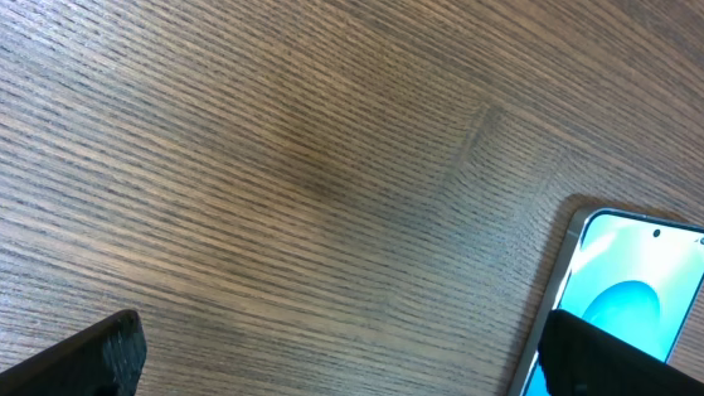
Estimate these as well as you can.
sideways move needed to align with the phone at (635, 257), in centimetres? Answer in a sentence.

The lateral shift required before the jaws line up with the phone at (635, 257) is 11.4 centimetres to the right.

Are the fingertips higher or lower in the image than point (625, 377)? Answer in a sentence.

In the image, the fingertips appear higher than point (625, 377).

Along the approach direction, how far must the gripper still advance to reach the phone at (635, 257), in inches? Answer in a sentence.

The approach-axis offset between the TCP and the phone at (635, 257) is 2.4 inches.

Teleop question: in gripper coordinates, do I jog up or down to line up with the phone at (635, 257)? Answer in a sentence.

In gripper coordinates, the vertical direction toward the phone at (635, 257) is down.

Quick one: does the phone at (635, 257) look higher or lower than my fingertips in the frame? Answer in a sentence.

In the frame, the phone at (635, 257) appears higher than the fingertips.

